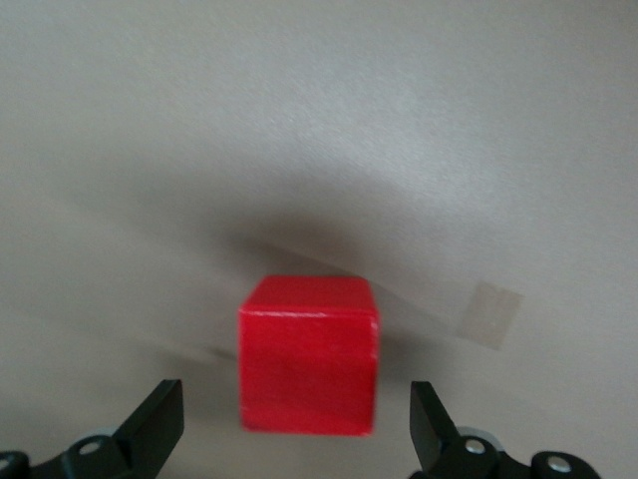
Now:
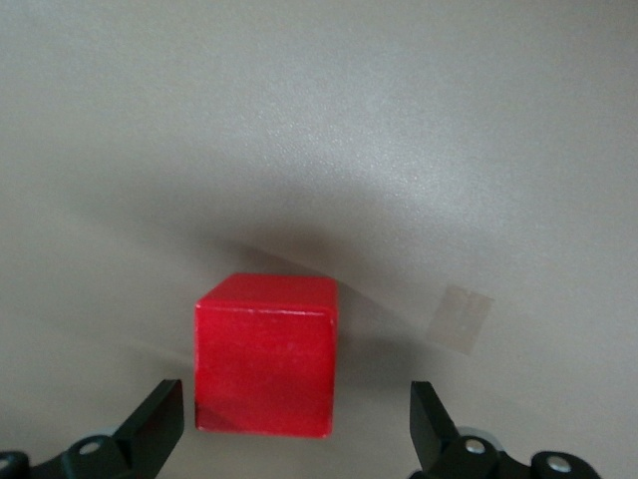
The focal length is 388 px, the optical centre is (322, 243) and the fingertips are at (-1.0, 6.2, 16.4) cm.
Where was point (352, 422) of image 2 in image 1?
[384, 419]
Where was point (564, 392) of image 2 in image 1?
[592, 386]
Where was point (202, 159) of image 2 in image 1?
[231, 161]
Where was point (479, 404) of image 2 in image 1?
[509, 399]
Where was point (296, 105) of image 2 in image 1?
[326, 107]
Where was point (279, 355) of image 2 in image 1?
[322, 357]
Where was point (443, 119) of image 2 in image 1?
[472, 118]
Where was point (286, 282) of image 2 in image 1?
[320, 284]
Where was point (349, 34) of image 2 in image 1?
[378, 34]
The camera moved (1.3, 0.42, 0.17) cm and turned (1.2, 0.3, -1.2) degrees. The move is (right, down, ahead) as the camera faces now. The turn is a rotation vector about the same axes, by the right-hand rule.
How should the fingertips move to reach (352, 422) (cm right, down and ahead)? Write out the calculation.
In image 1: (384, 419)
Lens distortion: small
Corrected for the turn = (384, 419) rotated by (-1.2, -0.3, 1.2) degrees = (379, 430)
Parallax in x = 379 − 352 = 27 px
Pixels from centre = 379 − 322 = 57 px
Depth = (focal length × move right − pixels from centre × move ahead) / parallax = (388 × 1.3 − 57 × 0.17) / 27 = (504.4 − 9.69) / 27 = 494.71 / 27 = 18.3 cm
Right of the camera = (x − centre x) × depth / focal length = (352 − 322) × 18.3 / 388 = 1.4 cm
Down from the camera = (y − centre y) × depth / focal length = (422 − 243) × 18.3 / 388 = 8.4 cm
Offset = (right, down, depth) − fingertips = (1.4, 8.4, 18.3) − (-1.0, 6.2, 16.4) = (2.4, 2.2, 1.9) cm
If I closed now, would that point be between the fingertips? no
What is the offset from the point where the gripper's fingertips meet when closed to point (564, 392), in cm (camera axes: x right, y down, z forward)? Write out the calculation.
In image 1: (592, 386)
Lens distortion: small
Corrected for the turn = (592, 386) rotated by (-1.2, -0.3, 1.2) degrees = (588, 400)
Parallax in x = 588 − 564 = 24 px
Pixels from centre = 588 − 322 = 266 px
Depth = (focal length × move right − pixels from centre × move ahead) / parallax = (388 × 1.3 − 266 × 0.17) / 24 = (504.4 − 45.22) / 24 = 459.18 / 24 = 19.1 cm
Right of the camera ≈ 12.1 cm
Down from the camera ≈ 7.4 cm
Offset = (right, down, depth) − fingertips = (12.1, 7.4, 19.1) − (-1.0, 6.2, 16.4) = (13.1, 1.2, 2.7) cm
If I closed now, would that point be between the fingertips? no
